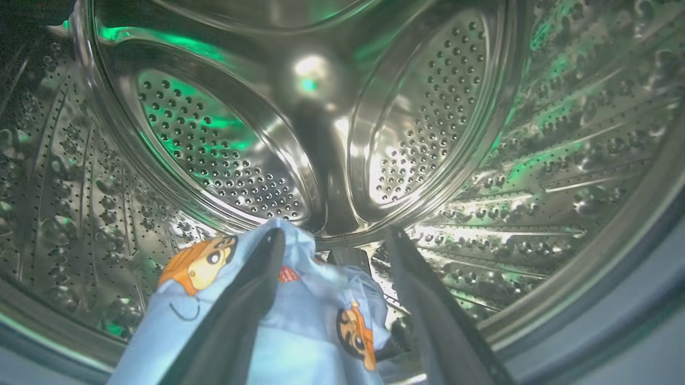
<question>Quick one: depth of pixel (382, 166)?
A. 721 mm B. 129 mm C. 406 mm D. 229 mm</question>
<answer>C. 406 mm</answer>
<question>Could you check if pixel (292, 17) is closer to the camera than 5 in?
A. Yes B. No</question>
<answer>B. No</answer>
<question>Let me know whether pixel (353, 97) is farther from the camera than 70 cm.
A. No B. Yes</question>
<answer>A. No</answer>
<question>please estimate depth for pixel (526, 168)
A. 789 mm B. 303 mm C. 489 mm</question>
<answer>B. 303 mm</answer>
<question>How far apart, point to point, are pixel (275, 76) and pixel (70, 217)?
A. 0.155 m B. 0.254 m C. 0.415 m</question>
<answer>B. 0.254 m</answer>
